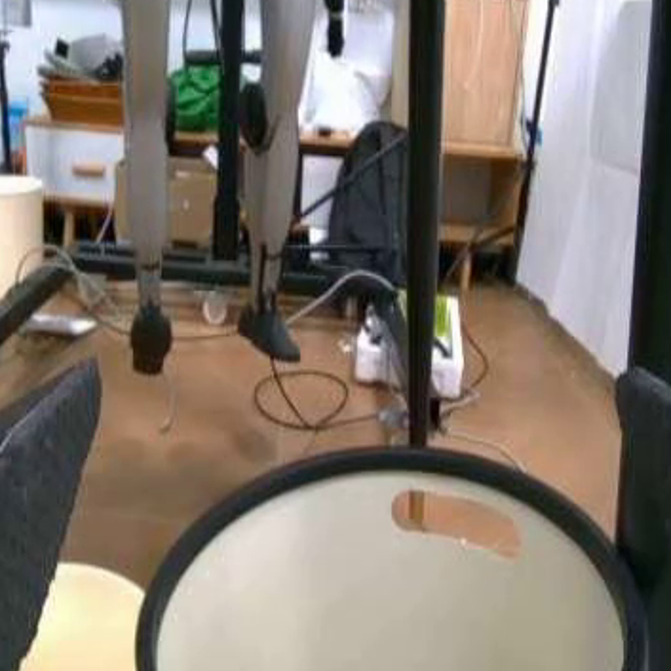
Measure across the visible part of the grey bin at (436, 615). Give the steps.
Physical size ≈ 22.5 cm
Endpoints: (139, 617), (639, 614)
Apparent size = √((639 - 139)² + (617 - 614)²) = 500 px
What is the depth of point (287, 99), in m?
1.123
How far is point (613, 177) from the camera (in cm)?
160.1
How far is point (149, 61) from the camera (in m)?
1.027
